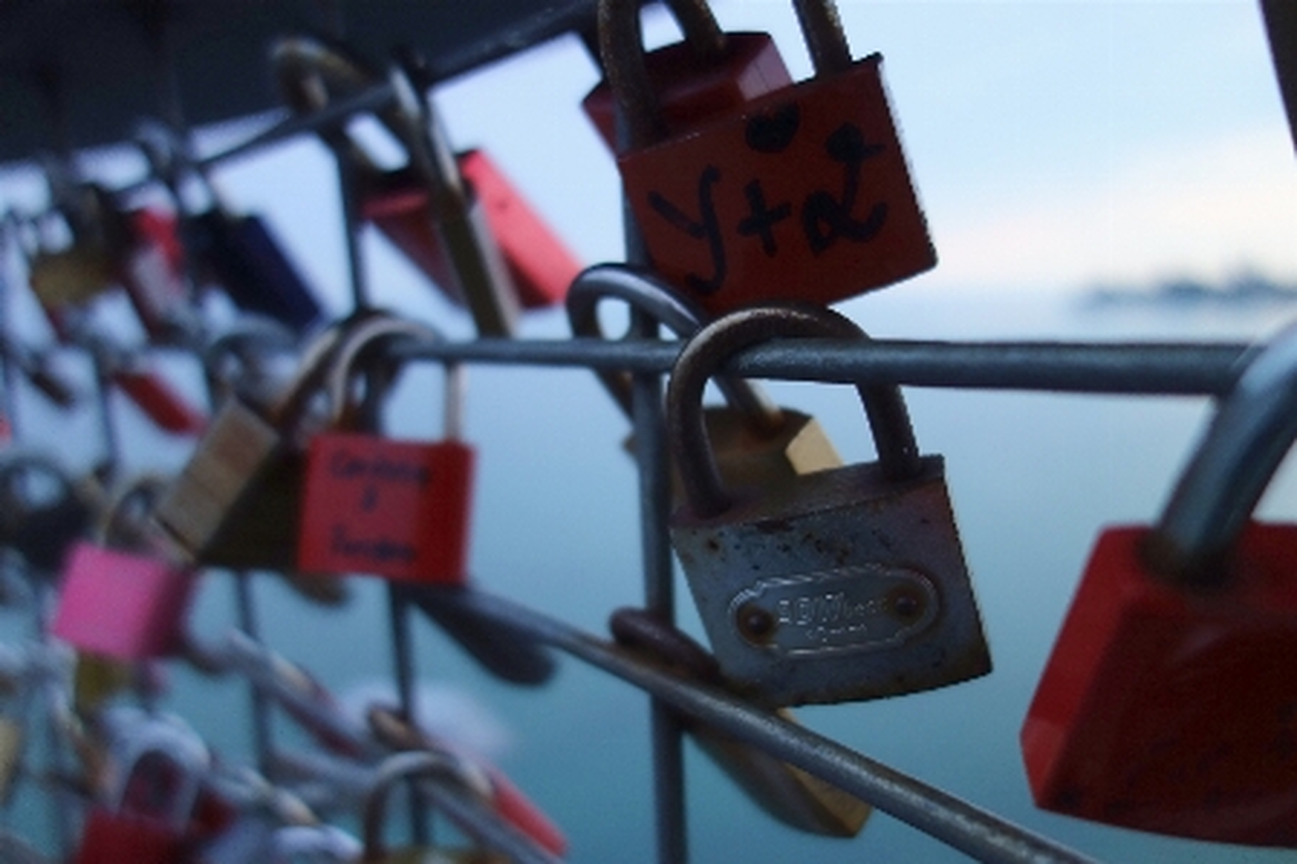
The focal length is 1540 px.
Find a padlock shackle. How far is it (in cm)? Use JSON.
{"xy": [743, 339], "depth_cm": 25.5}
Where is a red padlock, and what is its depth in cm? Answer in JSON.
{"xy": [388, 486], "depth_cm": 35.8}
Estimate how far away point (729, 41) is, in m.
0.276
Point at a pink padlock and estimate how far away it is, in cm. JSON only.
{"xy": [122, 602], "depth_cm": 47.5}
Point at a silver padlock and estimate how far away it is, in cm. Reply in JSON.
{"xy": [821, 547], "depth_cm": 24.8}
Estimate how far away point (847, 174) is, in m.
0.252
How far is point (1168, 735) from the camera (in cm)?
21.7
